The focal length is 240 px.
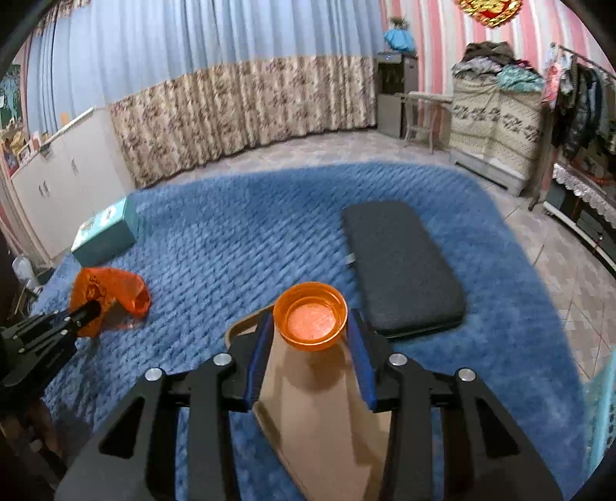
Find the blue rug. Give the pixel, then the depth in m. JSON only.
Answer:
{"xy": [231, 247], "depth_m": 0.238}

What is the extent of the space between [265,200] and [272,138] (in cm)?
230.0

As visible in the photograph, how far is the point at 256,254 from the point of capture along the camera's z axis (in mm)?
227

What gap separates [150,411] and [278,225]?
0.225 m

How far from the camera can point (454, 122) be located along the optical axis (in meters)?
1.482

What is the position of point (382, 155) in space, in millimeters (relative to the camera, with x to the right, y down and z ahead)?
(628, -827, 1841)

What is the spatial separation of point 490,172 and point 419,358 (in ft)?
6.490

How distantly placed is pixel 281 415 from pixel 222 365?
7.3 cm

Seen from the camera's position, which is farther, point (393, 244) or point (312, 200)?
point (312, 200)

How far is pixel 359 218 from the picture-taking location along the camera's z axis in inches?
9.14

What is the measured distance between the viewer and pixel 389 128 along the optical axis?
2.341 m

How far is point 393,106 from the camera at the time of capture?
2.139 metres

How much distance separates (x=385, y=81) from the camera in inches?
80.81

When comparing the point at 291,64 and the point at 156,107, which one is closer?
the point at 156,107

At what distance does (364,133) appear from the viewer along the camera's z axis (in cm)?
246.6

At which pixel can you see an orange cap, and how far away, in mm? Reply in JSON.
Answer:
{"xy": [311, 316], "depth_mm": 121}

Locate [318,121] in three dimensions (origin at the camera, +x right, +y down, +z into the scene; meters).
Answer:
(0.100, -1.458, 2.354)

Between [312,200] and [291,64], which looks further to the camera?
[291,64]

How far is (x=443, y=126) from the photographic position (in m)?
1.851
